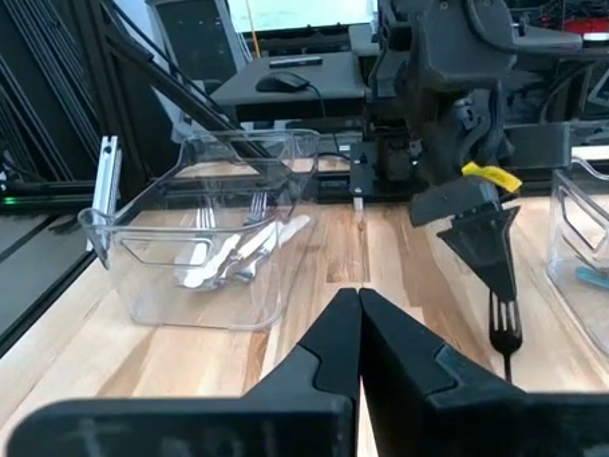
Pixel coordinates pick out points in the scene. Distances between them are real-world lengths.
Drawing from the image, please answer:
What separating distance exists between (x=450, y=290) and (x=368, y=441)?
17.9 centimetres

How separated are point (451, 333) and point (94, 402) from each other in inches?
13.96

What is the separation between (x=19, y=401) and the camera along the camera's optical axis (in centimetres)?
33.3

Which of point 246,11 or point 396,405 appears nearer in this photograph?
point 396,405

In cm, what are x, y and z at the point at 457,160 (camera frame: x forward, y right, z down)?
(32.1, 11.5, -5.1)

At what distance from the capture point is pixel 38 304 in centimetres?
44.1

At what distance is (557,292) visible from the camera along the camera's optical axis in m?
0.385

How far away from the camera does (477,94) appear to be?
0.318 metres

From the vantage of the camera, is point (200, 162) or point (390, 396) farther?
point (200, 162)

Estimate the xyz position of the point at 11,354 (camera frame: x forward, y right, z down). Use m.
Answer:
(0.379, -0.251, 0.108)

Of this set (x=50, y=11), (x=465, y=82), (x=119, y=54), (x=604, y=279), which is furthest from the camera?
(x=50, y=11)

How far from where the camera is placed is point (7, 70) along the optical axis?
7.375 feet

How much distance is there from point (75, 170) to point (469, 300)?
8.892 ft

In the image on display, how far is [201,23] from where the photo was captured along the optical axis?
1965mm

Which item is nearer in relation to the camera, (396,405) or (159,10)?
(396,405)

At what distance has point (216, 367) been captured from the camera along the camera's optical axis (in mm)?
345

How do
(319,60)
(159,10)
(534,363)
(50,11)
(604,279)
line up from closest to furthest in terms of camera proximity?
(534,363)
(604,279)
(319,60)
(159,10)
(50,11)

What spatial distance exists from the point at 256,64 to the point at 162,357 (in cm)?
112.5

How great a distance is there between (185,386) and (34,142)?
2.568 metres

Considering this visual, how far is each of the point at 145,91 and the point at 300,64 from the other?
2.491 feet

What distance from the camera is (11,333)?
1.328 ft

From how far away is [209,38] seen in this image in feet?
6.555

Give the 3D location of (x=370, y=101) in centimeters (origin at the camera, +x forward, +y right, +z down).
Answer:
(51.7, 7.9, -15.2)
